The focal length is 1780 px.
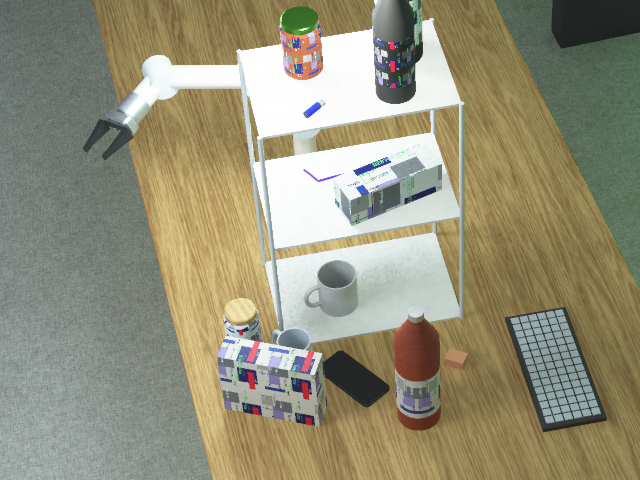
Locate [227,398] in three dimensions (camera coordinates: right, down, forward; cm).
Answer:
(-18.7, 32.0, 358.9)

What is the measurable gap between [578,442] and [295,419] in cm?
56.4

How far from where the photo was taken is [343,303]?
12.250 ft

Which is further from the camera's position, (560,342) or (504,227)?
(504,227)

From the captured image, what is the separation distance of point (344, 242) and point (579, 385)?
0.644 m

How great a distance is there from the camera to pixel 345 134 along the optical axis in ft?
13.643

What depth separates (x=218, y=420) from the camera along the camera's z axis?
359.8 centimetres

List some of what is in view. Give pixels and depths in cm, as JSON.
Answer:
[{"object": "keyboard", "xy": [555, 369], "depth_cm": 361.6}, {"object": "box", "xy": [388, 183], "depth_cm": 349.8}]

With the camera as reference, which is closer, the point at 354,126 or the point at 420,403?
the point at 420,403

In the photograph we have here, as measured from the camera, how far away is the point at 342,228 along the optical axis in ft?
11.558

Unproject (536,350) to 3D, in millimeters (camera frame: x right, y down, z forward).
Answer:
(445, 227, 3654)

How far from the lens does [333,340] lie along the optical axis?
372.5cm

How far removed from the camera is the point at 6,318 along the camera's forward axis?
473.2 cm

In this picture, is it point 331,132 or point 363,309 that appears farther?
point 331,132

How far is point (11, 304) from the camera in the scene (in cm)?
476.5

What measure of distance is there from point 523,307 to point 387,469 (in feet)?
1.657

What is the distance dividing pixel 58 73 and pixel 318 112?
7.396 ft

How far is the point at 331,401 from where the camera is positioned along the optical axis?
3615mm
